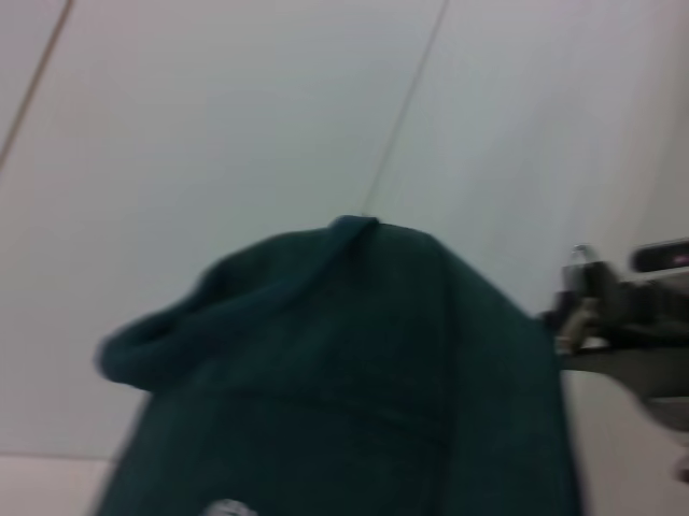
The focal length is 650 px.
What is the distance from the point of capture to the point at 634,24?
108.5 cm

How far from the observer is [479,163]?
0.836 meters

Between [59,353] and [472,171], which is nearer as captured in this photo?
[59,353]

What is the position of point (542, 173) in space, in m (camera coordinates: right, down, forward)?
(0.301, -0.130, 0.973)

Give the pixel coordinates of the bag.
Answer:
(345, 399)

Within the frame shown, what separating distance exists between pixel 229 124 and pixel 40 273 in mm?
183

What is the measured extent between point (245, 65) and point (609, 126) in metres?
0.809

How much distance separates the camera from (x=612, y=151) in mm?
1160

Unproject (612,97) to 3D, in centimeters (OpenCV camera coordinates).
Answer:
(45.3, -27.1, 109.3)

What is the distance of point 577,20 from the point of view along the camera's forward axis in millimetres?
938

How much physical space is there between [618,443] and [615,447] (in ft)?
0.036

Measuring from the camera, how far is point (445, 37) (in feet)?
2.337

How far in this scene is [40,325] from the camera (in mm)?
452

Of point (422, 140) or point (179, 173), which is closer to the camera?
point (179, 173)

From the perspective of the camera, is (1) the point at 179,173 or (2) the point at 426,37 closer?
(1) the point at 179,173

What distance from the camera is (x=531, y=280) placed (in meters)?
1.047

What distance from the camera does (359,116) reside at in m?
0.640

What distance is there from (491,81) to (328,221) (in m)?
0.311
